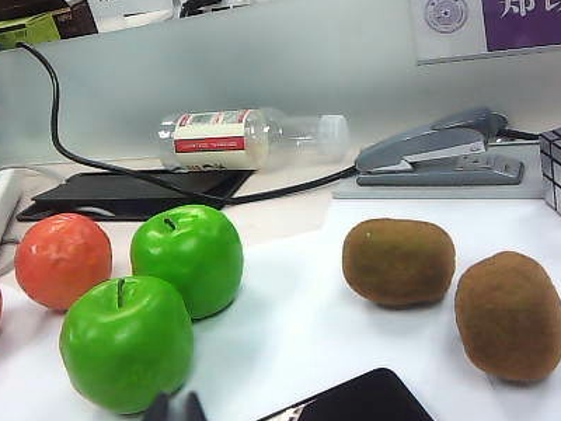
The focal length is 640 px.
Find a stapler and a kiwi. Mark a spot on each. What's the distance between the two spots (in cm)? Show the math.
Stapler: at (443, 153), depth ≈ 52.8 cm
Kiwi: at (397, 260), depth ≈ 39.1 cm
Gap across the image ≈ 9.8 cm
Depth gap = 52.8 - 39.1 = 13.7 cm
Straight-line distance = √(gap across the image² + depth gap²) = √(9.8² + 13.7²) = 16.8 cm
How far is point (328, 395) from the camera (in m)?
0.348
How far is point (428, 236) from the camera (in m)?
0.395
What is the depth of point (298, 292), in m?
0.458
